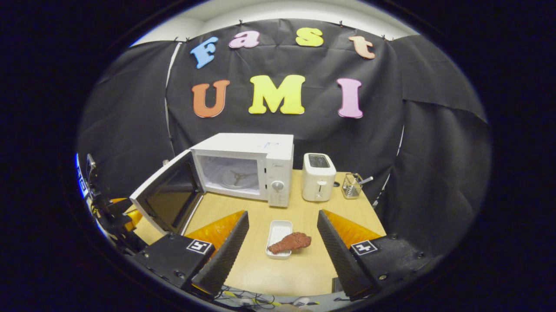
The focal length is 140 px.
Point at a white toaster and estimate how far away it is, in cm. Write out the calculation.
Pixel: (318, 177)
Opposite edges: (302, 176), (335, 178)
Span in pixels = sqrt((335 - 302)**2 + (178 - 176)**2) = 33 px
Real span ~ 12.8 cm
Depth = focal length * real span / span in pixels = 140 * 12.8 / 33 = 54.3 cm
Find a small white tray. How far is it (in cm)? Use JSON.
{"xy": [279, 236], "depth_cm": 36.6}
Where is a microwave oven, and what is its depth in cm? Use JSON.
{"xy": [249, 167], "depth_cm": 67.9}
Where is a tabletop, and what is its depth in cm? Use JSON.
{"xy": [299, 260], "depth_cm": 28.8}
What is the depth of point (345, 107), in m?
0.739
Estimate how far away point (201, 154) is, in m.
0.481
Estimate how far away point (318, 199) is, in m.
0.534
